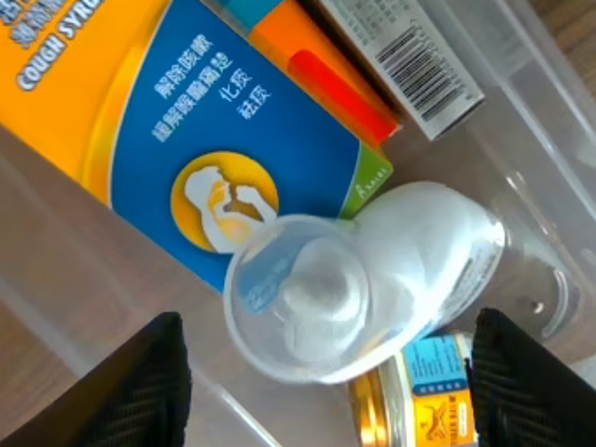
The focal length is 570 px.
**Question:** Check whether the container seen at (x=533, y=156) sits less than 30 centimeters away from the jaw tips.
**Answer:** Yes

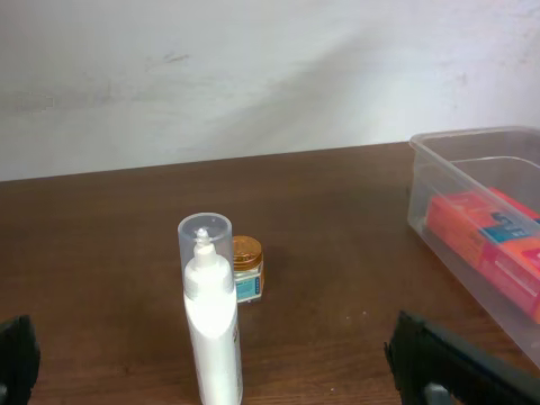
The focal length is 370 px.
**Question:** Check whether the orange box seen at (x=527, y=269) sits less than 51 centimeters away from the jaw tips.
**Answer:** Yes

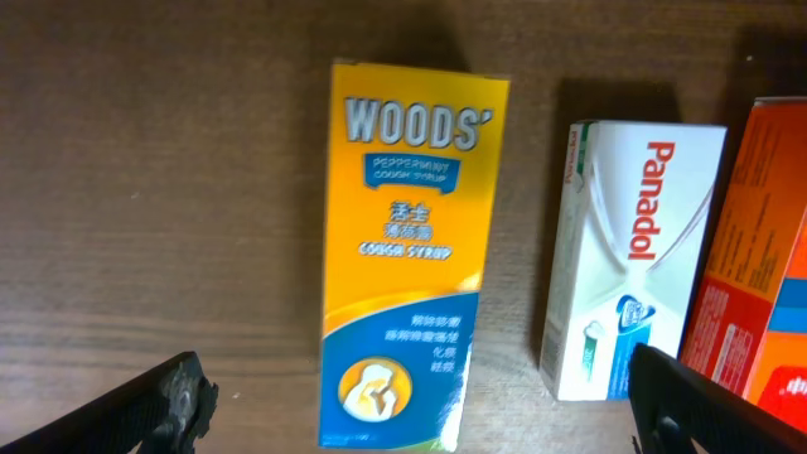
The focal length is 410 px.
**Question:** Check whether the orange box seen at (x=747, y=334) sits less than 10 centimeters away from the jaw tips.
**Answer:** No

